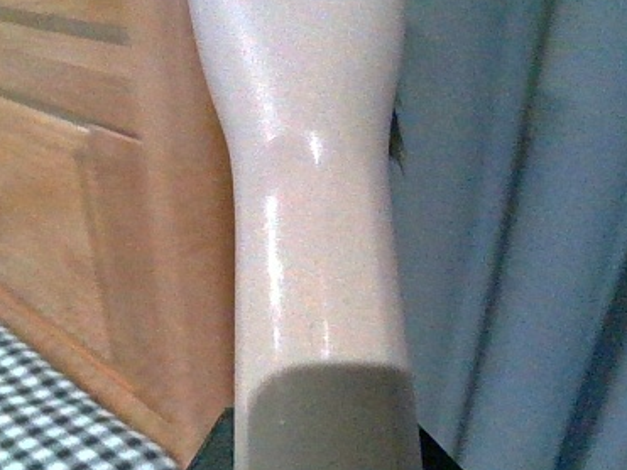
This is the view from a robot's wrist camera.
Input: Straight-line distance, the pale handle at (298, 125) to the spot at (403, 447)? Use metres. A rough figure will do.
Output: ~0.05 metres
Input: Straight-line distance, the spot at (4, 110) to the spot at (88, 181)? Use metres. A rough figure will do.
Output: ~0.11 metres
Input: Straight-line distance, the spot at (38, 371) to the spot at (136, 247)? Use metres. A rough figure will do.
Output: ~0.20 metres
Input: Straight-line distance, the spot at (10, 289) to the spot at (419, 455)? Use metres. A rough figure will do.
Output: ~0.61 metres
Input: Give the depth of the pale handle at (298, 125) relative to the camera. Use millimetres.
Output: 95 millimetres from the camera.
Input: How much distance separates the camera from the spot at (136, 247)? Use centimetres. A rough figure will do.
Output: 47 centimetres from the camera.
